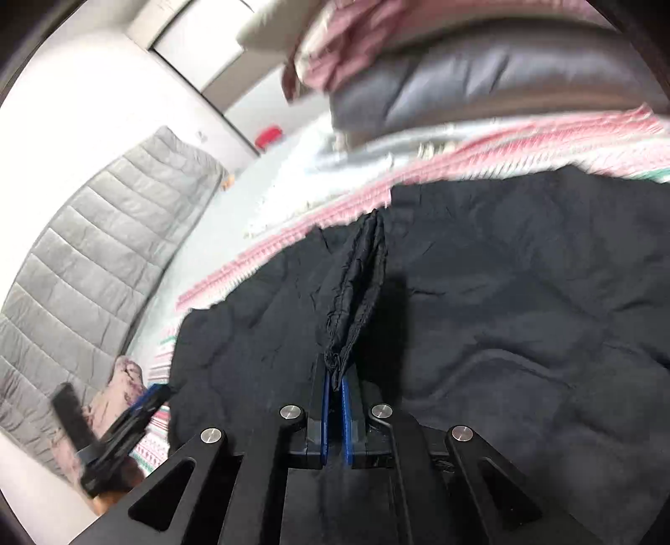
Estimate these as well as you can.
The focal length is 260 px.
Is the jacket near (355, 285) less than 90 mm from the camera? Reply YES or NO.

NO

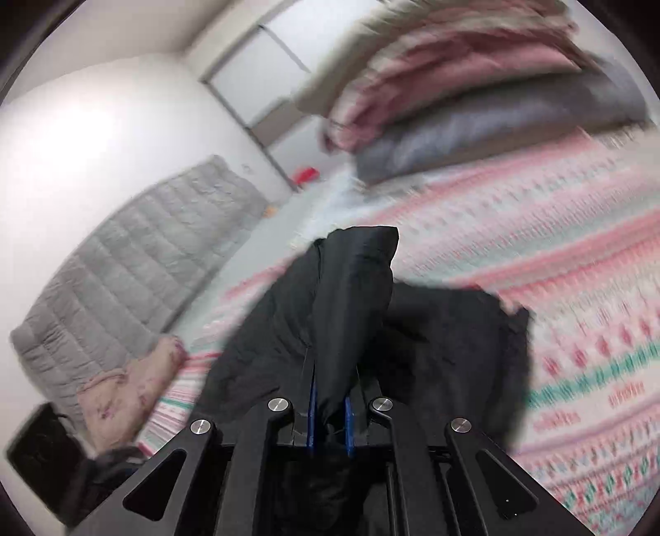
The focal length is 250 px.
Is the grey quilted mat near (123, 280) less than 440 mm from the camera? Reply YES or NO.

NO

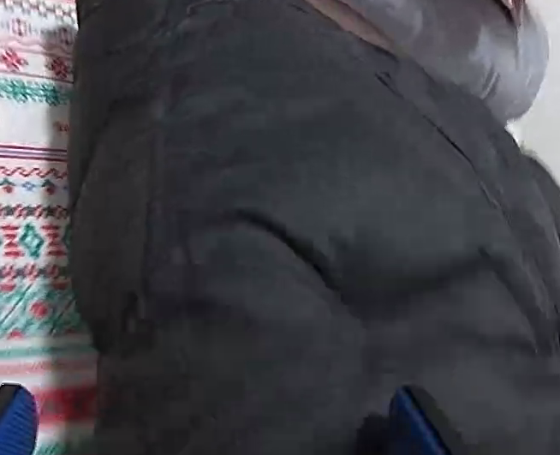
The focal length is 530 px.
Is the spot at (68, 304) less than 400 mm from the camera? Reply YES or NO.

YES

